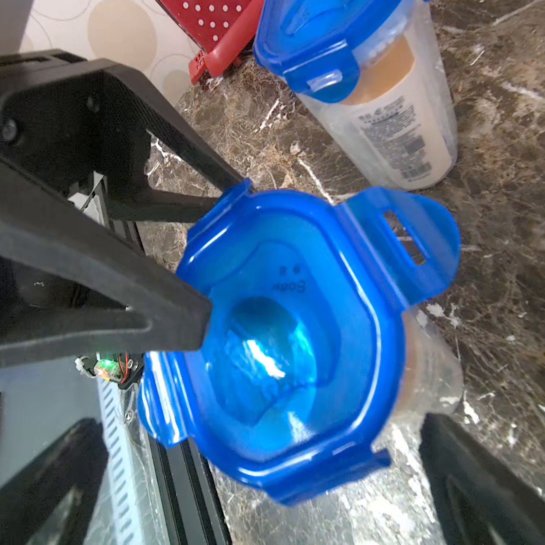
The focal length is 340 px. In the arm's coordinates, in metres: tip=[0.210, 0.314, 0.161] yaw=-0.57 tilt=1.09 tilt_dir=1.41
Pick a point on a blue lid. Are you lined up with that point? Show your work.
Blue lid: at (281, 398)
Where the gripper would land, going straight down: (277, 434)
Error right in the image: about 0.002 m
Error up in the image: about 0.010 m
Image right, in the arm's axes = (cos(yaw), sin(yaw)) = (cos(-0.57), sin(-0.57)) = (0.842, -0.540)
Image up, in the arm's axes = (-sin(yaw), cos(yaw)) = (0.540, 0.842)
Move = error right * image right + error up * image up = 0.002 * (0.842, -0.540) + 0.010 * (0.540, 0.842) = (0.007, 0.007) m
New position = tip + move = (0.210, 0.314) + (0.007, 0.007) = (0.217, 0.321) m
Distance to move = sqrt(0.007^2 + 0.007^2) = 0.010 m
Lined up (within 0.02 m)? 0.010 < 0.02, so yes
